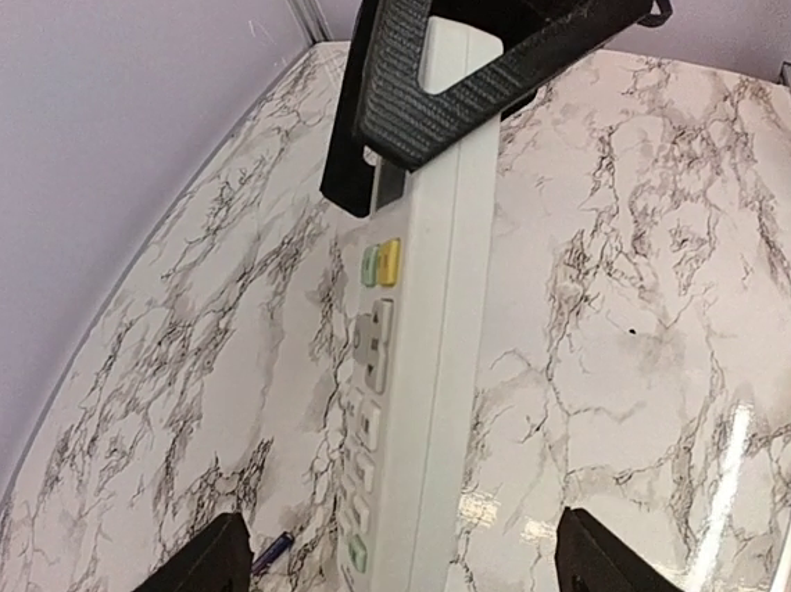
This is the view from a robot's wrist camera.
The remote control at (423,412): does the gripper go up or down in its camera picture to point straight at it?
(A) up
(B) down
A
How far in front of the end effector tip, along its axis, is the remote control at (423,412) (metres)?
0.008 meters
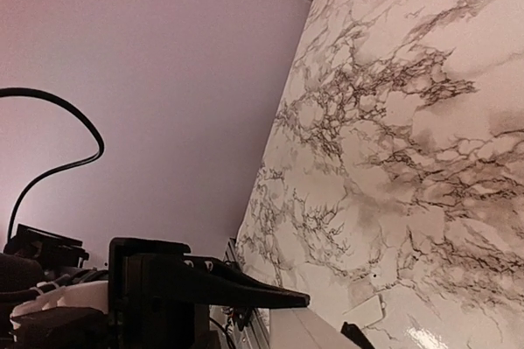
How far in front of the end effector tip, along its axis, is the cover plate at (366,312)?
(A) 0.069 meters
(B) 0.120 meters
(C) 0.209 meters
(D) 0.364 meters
B
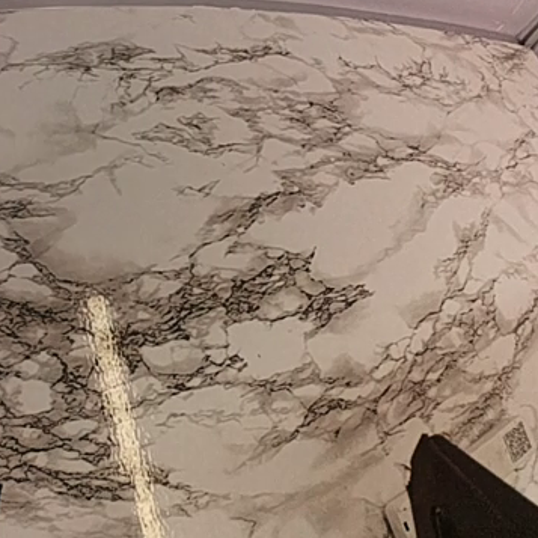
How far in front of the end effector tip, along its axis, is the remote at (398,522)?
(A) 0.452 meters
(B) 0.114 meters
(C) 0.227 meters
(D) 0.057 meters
B
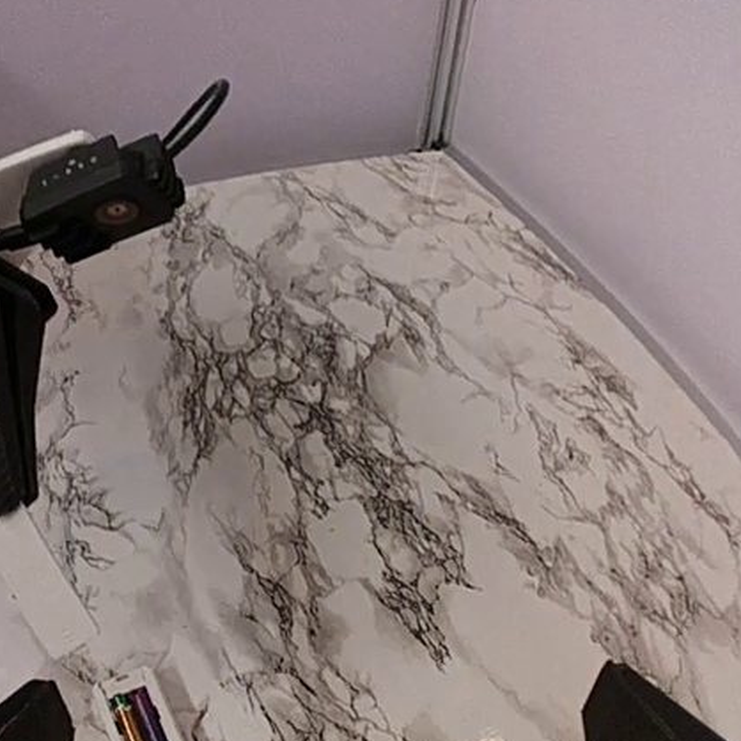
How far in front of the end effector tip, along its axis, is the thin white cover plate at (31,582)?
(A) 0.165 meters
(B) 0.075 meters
B
